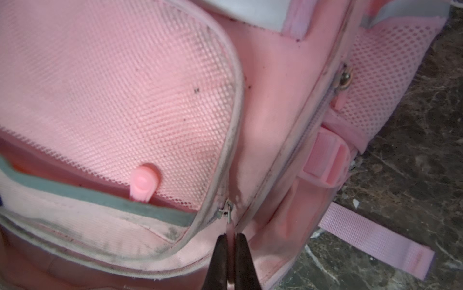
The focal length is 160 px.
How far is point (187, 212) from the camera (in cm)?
8.8
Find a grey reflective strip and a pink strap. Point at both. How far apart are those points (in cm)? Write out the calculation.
Grey reflective strip: at (177, 218), depth ≈ 8.8 cm
Pink strap: at (375, 240), depth ≈ 14.8 cm
Difference in the image plane ≈ 16.7 cm
Depth difference = 14.8 - 8.8 = 6.0 cm
Distance = √(difference in the image plane² + depth difference²) = √(16.7² + 6.0²) = 17.7 cm
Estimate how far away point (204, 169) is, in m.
0.08
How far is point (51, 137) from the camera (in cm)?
7.9
